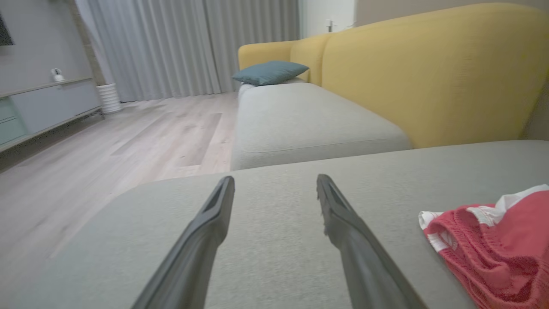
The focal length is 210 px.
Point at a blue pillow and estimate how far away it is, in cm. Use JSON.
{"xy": [270, 70], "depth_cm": 162.1}
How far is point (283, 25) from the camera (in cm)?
325.2
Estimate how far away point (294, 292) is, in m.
0.20
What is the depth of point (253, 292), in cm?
20.3
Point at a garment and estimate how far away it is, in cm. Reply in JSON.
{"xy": [497, 244], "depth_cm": 18.2}
